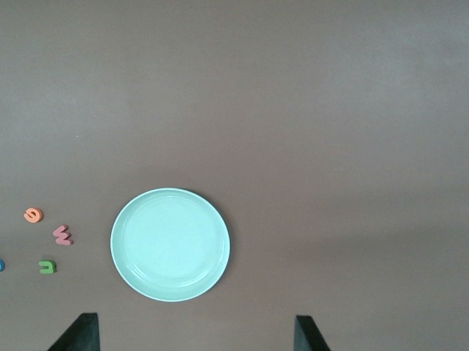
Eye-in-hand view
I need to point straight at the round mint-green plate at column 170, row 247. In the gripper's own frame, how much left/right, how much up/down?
7.3 cm left and 6.7 cm down
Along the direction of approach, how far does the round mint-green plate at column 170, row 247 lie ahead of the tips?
40.8 cm
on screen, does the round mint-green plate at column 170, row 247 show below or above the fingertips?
above
